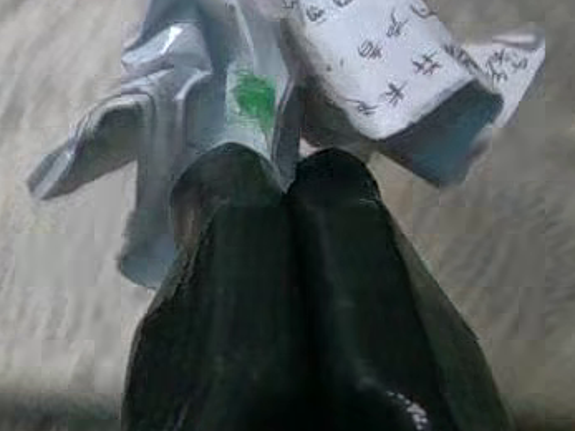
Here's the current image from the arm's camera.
The range from the camera to the crumpled white printed wrapper @ (318, 47) is 11.4 cm.
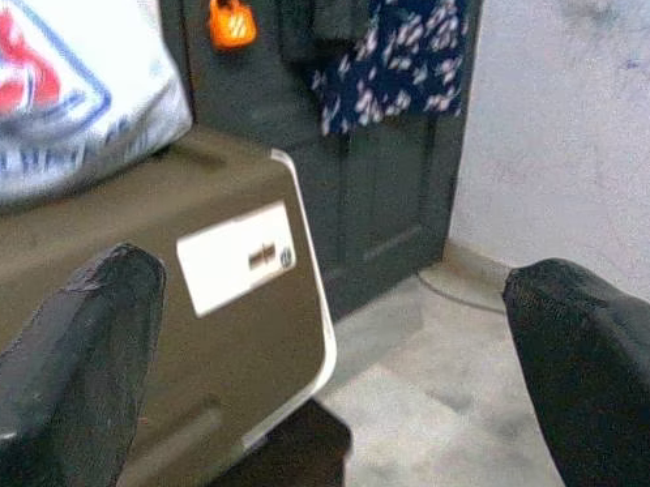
The range from the camera to the olive case @ (229, 375) is 39.7 cm.
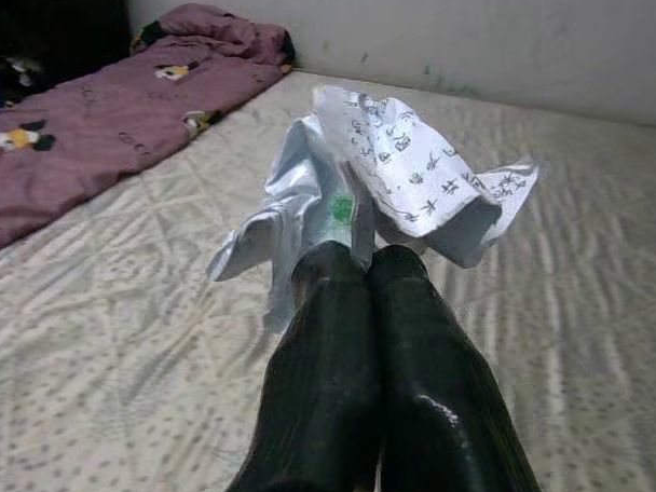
The range from the camera to the spot at (488, 304) is 57.6 cm.
